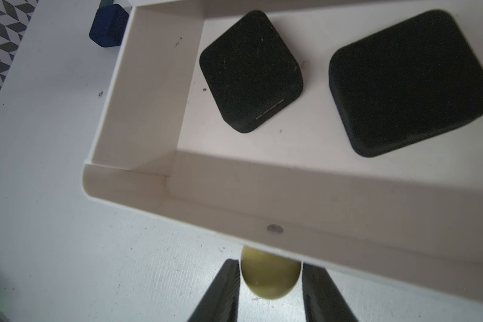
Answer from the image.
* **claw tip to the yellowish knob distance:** 0.6 inches
